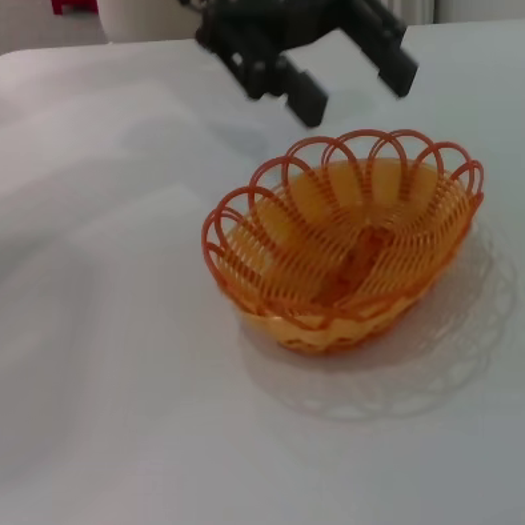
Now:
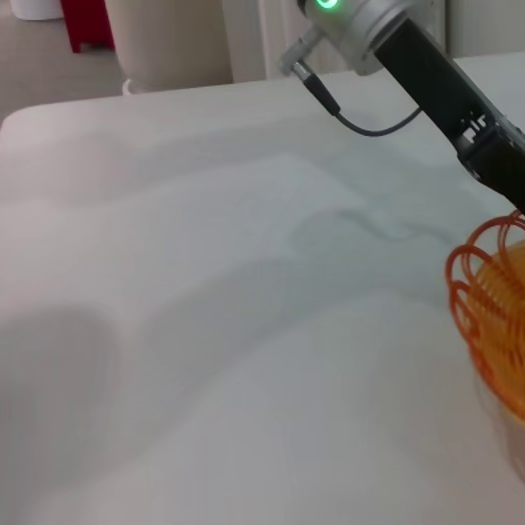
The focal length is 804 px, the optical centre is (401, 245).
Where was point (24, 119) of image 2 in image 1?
[9, 62]
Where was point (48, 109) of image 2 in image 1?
[34, 52]
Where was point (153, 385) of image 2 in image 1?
[139, 313]
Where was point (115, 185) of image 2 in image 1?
[101, 127]
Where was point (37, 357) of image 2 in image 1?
[22, 284]
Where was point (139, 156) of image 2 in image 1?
[126, 100]
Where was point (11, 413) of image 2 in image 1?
out of view
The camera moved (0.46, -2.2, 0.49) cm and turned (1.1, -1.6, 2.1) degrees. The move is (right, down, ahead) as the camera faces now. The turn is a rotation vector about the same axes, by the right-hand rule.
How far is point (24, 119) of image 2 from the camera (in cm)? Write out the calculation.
In image 1: (9, 62)
Lens distortion: too large to triangulate
Depth ≈ 67.9 cm
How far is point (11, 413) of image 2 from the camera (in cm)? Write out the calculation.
In image 1: out of view, so can't triangulate
Depth ≈ 37.6 cm
